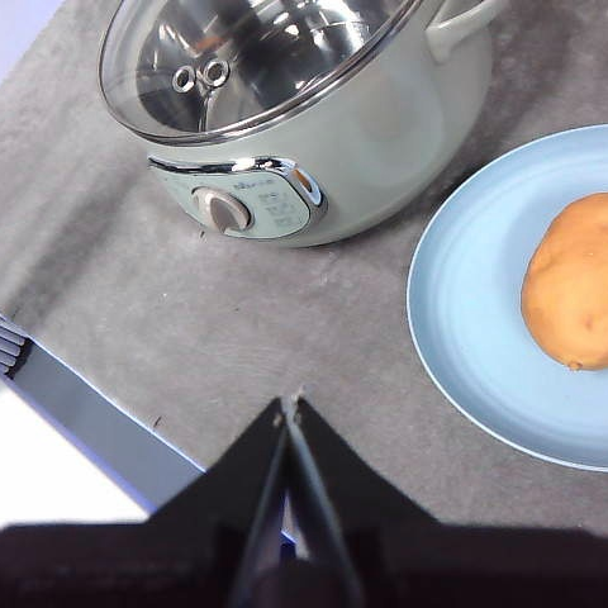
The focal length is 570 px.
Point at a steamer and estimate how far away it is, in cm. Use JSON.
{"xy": [380, 141], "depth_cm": 32.6}
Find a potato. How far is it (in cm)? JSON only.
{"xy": [594, 280], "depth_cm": 26.8}
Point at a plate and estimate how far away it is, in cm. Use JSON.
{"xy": [469, 318], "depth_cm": 34.2}
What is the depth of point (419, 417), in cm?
33.7
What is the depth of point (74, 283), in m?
0.528
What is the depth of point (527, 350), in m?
0.321
